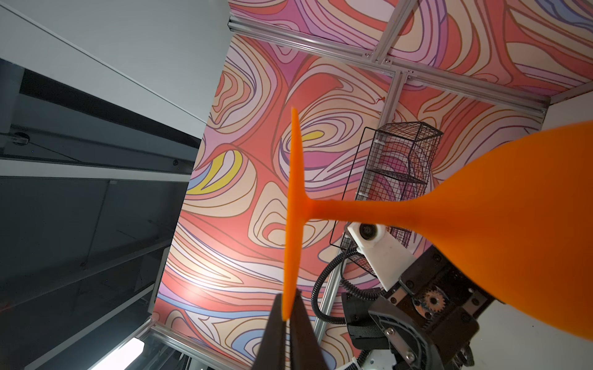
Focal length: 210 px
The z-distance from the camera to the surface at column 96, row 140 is 1972 mm.
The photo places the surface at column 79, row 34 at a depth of 1197 mm.
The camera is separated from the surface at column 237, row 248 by 704 mm.
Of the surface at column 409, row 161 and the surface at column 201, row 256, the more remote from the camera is the surface at column 201, row 256.
